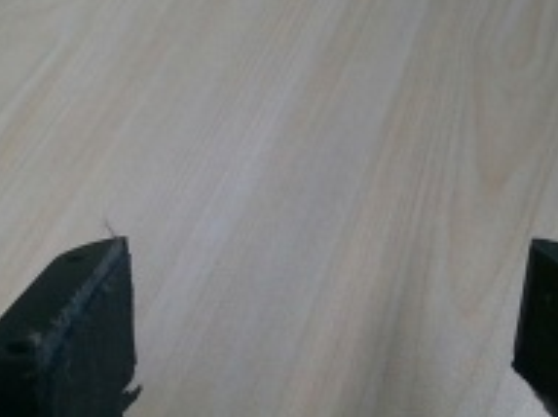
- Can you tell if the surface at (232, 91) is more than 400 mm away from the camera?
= No
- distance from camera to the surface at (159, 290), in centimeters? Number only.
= 17.6
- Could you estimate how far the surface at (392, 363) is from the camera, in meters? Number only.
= 0.161
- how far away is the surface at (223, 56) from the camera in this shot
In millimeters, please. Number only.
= 227
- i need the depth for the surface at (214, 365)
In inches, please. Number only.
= 6.4
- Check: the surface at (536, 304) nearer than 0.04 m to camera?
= No
